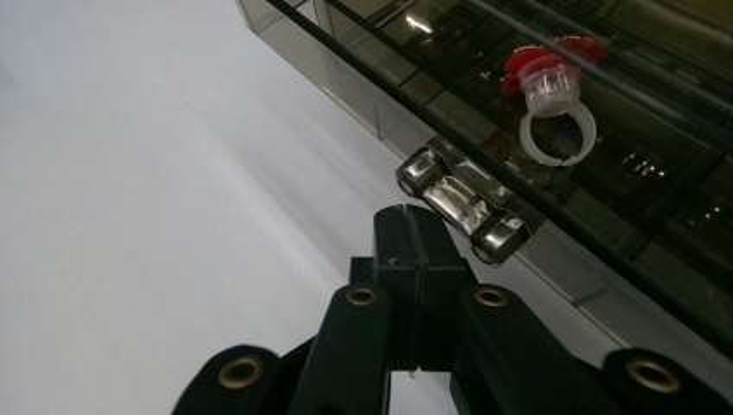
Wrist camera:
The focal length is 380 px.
[request] distance from camera to the spot at x=241, y=175? Report lengths in inches.
[reply] 8.2 inches
[request] How far is the spot at x=244, y=156 from the spot at x=433, y=306? Report lengths in inches.
[reply] 6.5 inches
[request] Estimate the distance that separates the spot at x=49, y=320 and the spot at x=317, y=279. Report lengths in inches.
[reply] 5.4 inches
